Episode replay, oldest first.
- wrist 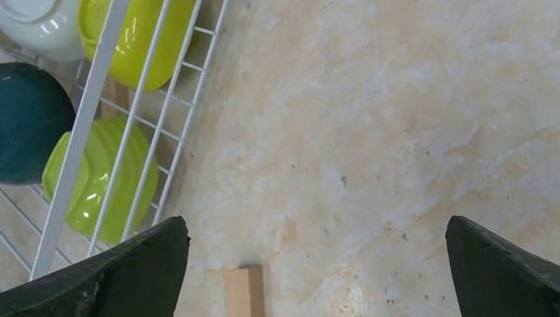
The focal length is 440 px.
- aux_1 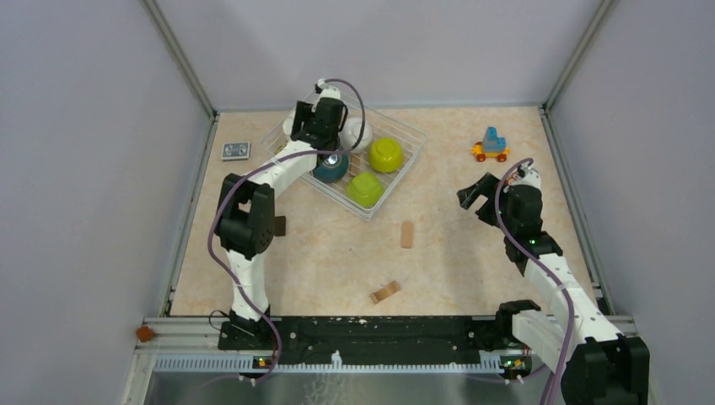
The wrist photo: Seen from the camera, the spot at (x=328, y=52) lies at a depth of 12.4 inches.
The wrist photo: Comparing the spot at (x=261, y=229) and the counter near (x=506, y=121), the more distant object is the spot at (x=261, y=229).
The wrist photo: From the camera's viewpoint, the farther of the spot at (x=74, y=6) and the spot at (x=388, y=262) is the spot at (x=74, y=6).
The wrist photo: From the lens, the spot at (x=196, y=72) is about 15.9 inches away.
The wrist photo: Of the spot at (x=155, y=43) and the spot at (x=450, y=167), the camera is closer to the spot at (x=450, y=167).
